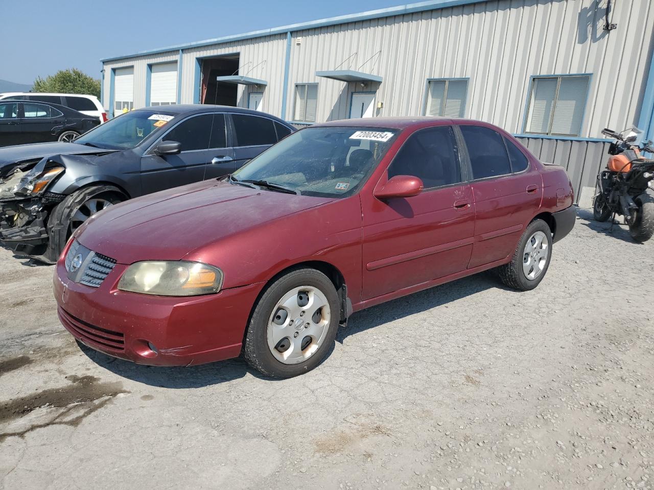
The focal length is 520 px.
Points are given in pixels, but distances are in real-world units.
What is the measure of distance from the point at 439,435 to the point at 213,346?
1.37 m

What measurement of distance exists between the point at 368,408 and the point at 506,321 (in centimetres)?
195

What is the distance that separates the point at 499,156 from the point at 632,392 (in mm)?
2356

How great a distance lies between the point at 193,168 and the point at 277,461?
4.57 meters

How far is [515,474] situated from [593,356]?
172 cm

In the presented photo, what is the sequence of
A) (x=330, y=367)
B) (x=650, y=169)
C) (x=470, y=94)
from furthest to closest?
(x=470, y=94) > (x=650, y=169) > (x=330, y=367)

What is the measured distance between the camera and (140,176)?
600 centimetres

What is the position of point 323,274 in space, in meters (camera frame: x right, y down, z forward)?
(-0.02, 0.20, 3.39)

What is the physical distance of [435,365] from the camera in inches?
143

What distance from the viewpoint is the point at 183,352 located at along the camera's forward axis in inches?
115

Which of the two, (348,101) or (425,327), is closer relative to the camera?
(425,327)

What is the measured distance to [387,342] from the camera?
3.99 meters

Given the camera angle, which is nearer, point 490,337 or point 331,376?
point 331,376

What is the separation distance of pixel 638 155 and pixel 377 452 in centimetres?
758

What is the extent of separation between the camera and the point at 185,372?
3.47 meters

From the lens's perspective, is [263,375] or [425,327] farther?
[425,327]

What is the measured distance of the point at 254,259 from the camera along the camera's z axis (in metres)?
3.04

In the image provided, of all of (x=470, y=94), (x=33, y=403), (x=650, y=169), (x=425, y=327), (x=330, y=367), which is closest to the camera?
(x=33, y=403)

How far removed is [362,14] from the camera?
49.3 ft

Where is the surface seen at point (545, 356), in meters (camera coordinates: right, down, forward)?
(1.62, 0.83, 3.83)

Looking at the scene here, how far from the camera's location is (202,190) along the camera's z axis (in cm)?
413

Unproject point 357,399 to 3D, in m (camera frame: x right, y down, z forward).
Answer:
(0.19, 0.95, 3.17)

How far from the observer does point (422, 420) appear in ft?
9.70
